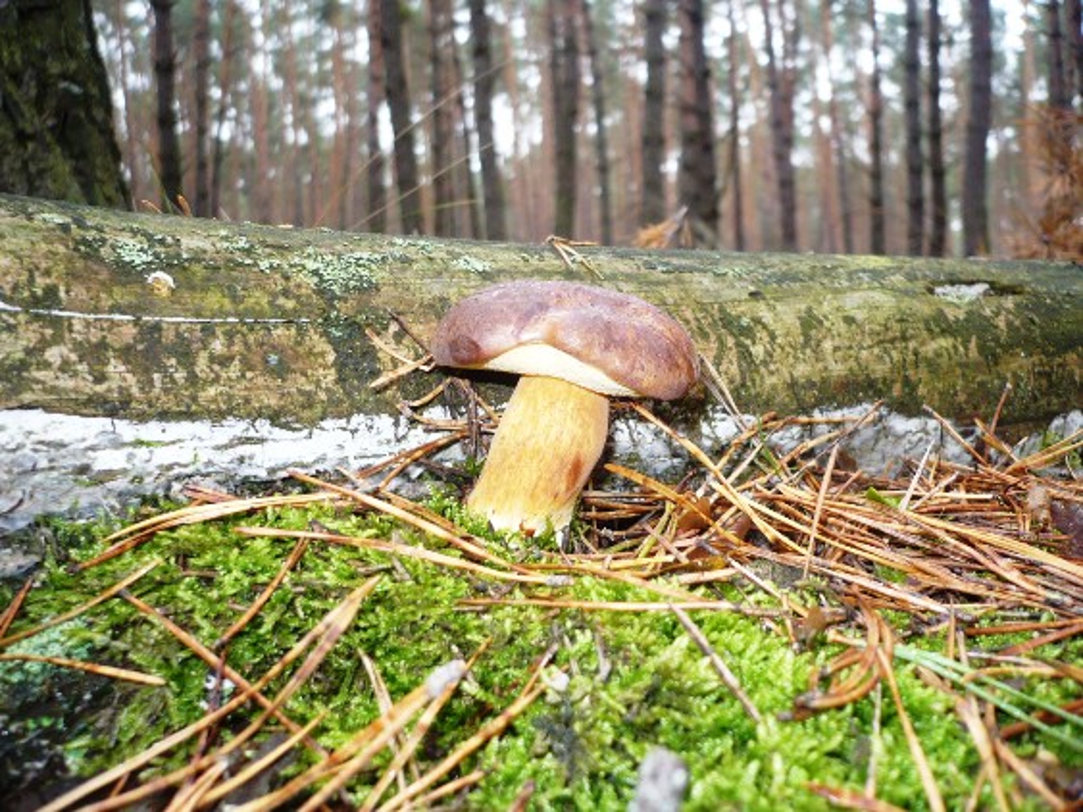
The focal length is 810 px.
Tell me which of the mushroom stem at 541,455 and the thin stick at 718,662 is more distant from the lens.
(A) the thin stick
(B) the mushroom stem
B
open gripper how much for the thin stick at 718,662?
0.2 cm.
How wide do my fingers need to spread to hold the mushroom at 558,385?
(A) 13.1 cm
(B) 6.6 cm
B
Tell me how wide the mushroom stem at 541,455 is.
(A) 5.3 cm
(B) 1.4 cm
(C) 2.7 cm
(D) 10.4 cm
C
